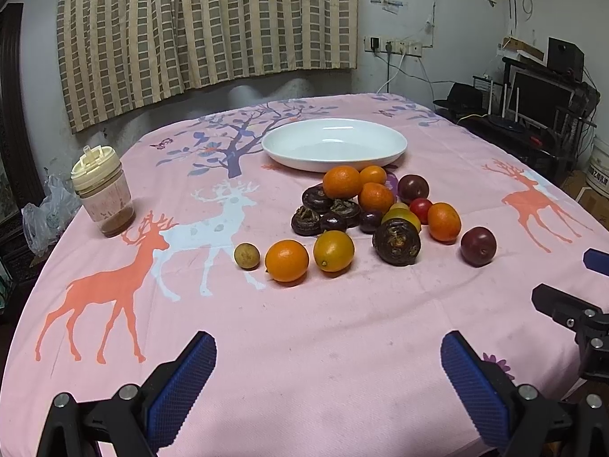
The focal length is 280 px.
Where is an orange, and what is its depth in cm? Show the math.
Pixel: (285, 259)
Opposite edges: (265, 266), (308, 255)
Apparent size = sqrt((308 - 265)**2 + (266 - 255)**2) = 44 px
Real size ~ 3.8 cm
Depth = focal length * real size / apparent size = 280 * 3.8 / 44 = 24.2 cm
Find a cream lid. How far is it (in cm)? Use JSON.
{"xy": [108, 162], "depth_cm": 27.0}
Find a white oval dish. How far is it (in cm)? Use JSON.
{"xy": [320, 146], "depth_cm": 49.6}
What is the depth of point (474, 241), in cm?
24.6
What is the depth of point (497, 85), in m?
1.154
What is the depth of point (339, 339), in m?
0.198
